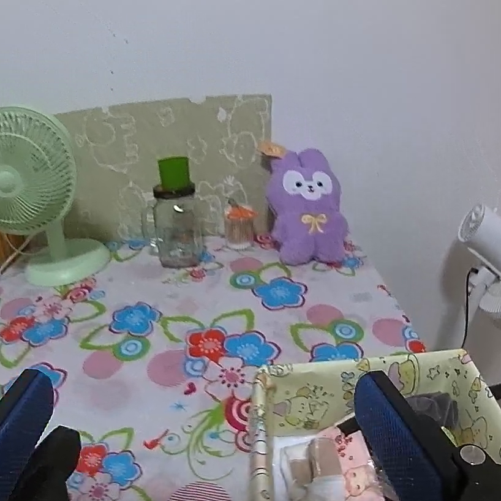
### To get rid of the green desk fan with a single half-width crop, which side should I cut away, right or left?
left

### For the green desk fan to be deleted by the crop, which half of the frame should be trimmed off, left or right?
left

